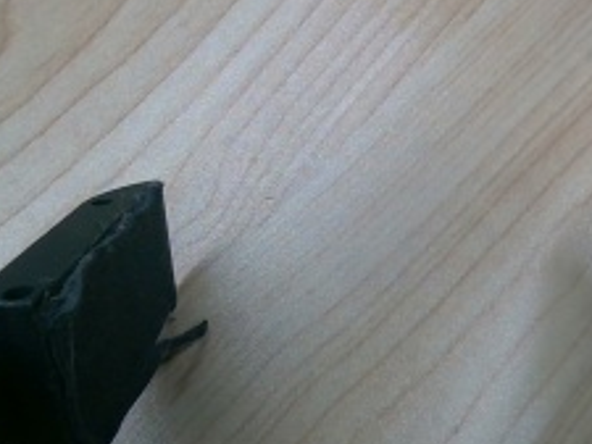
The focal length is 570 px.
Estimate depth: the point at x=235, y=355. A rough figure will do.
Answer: ~0.10 m
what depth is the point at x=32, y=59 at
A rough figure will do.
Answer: ~0.13 m
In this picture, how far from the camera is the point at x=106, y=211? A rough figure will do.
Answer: ~0.08 m
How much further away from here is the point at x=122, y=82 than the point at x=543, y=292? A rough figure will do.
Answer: ~0.03 m
